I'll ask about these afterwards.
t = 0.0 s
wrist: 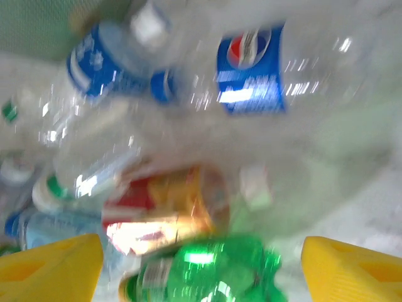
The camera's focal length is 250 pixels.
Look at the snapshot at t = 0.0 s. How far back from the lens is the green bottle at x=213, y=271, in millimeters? approximately 164 millimetres
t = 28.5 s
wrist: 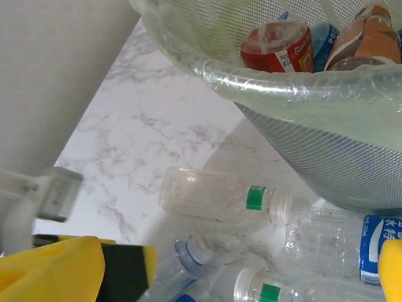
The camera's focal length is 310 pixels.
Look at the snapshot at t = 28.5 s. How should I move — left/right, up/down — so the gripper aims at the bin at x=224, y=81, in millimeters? 7 millimetres to the left; 37 millimetres up
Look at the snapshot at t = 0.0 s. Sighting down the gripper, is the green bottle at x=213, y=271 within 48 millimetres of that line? no
